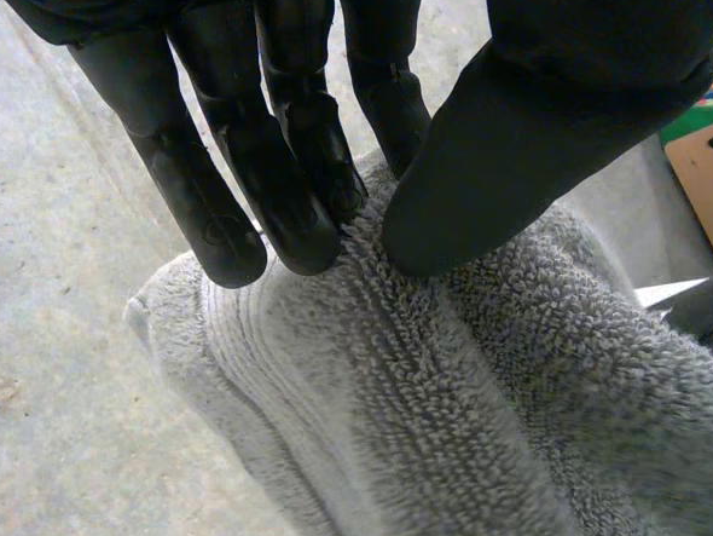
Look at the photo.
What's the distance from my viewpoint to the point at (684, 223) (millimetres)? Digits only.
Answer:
1430
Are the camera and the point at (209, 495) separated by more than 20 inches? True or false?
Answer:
true
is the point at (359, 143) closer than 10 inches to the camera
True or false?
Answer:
false
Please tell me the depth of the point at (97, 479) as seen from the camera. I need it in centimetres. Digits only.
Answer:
59.8
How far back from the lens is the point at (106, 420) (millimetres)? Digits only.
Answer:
615
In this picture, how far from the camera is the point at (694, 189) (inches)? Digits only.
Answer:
55.0
